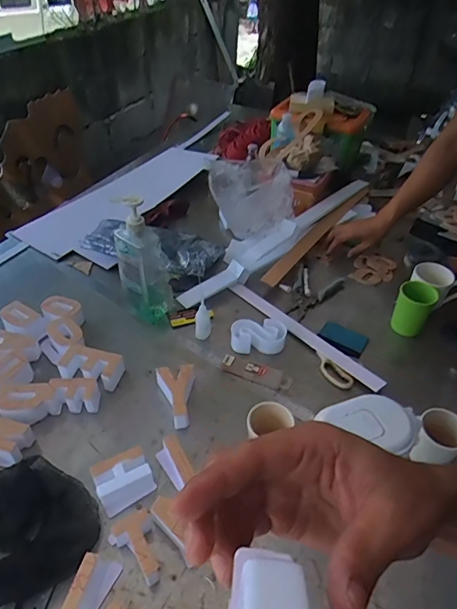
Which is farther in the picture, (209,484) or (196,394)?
(196,394)

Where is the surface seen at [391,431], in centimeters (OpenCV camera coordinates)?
(21.5, 16.8, 58.3)

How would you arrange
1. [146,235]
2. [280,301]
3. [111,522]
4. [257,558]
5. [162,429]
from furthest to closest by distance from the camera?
[280,301] → [146,235] → [162,429] → [111,522] → [257,558]

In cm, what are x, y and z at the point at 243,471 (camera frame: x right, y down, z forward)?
(0.7, 7.6, 20.1)

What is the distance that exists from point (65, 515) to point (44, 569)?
0.073 m

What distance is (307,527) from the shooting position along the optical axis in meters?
0.248

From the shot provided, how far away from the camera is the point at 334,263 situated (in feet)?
3.796

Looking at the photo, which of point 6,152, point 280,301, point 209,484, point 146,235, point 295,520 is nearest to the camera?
point 209,484

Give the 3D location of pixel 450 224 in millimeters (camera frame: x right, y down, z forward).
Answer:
(537, -194, 1068)

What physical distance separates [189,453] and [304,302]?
0.460 m

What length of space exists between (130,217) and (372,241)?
2.177 ft

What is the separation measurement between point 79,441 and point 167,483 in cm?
18.3

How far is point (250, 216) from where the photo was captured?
1185 millimetres

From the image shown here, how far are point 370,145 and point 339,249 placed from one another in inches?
30.68

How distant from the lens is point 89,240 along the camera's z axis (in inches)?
44.50

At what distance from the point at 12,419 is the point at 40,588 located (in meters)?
0.268

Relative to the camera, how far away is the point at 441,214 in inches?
42.97

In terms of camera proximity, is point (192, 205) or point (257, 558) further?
point (192, 205)

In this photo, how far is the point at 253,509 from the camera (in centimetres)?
24.2

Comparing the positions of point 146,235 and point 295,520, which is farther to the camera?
point 146,235

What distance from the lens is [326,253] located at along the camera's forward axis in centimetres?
118.3

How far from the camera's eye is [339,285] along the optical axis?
42.82 inches

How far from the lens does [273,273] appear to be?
1076mm
